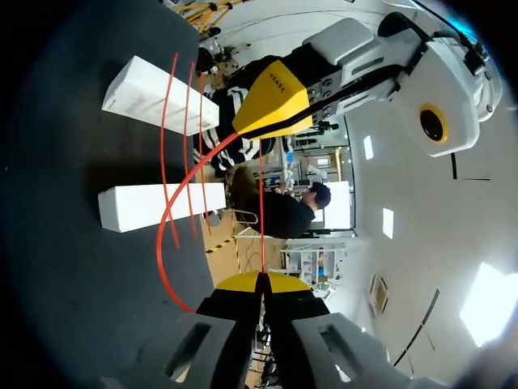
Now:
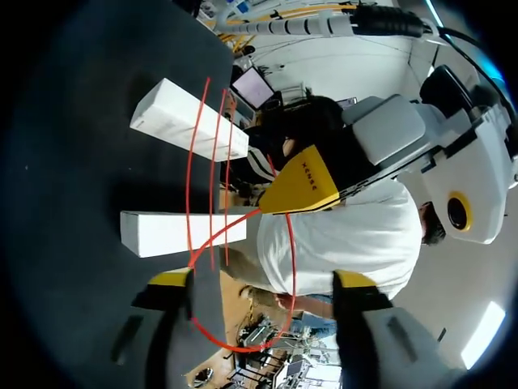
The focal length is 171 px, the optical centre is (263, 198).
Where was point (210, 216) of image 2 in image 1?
[188, 186]
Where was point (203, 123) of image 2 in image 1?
[173, 95]
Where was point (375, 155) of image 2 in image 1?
[333, 55]
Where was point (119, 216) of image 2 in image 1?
[97, 200]
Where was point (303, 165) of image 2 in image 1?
[271, 75]
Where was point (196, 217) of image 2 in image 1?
[174, 186]
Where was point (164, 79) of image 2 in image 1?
[134, 57]
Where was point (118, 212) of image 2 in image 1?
[96, 196]
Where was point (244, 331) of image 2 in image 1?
hidden
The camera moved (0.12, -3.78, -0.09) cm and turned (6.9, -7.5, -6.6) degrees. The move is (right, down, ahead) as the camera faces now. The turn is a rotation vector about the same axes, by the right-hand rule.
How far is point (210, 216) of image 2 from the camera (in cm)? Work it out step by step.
Same point in image 1: (188, 186)
Lens distortion: too large to triangulate
Depth ≈ 31.7 cm
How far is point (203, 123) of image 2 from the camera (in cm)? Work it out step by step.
Same point in image 1: (173, 95)
Lens distortion: too large to triangulate
Depth ≈ 29.2 cm
